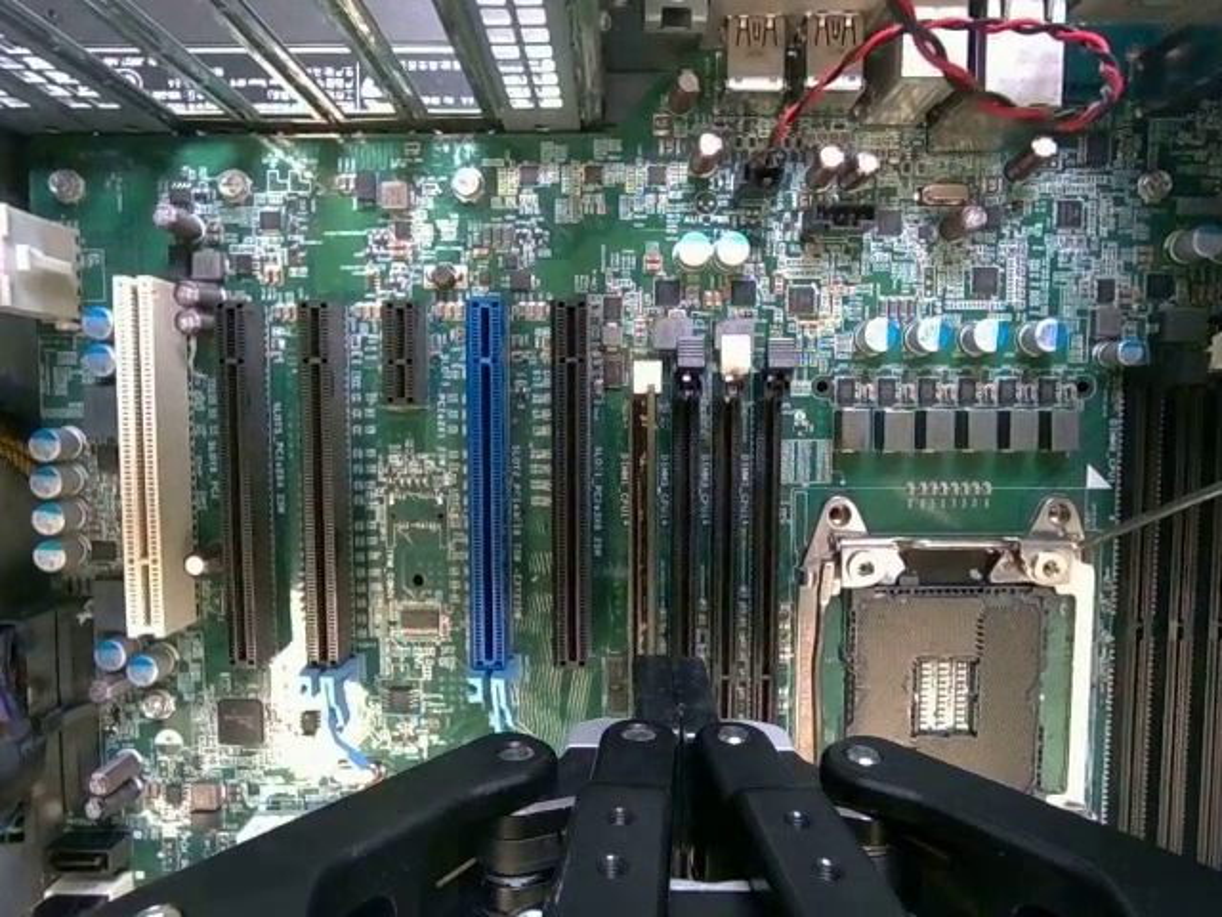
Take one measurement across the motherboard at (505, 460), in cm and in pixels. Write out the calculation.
True span ~ 27.2 cm
Endpoints: (46, 492), (1122, 419)
Span in the image = sqrt((1122 - 46)**2 + (492 - 419)**2) = 1078 px
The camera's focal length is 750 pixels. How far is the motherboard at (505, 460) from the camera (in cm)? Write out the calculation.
Distance = focal length * true span / span in the image = 750 * 27.2 / 1078 = 18.9 cm
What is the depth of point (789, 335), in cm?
19.0
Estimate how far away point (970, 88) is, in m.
0.160
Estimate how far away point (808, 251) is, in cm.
18.9
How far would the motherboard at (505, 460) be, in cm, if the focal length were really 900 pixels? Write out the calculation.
Distance = focal length * true span / span in the image = 900 * 27.2 / 1078 = 22.7 cm
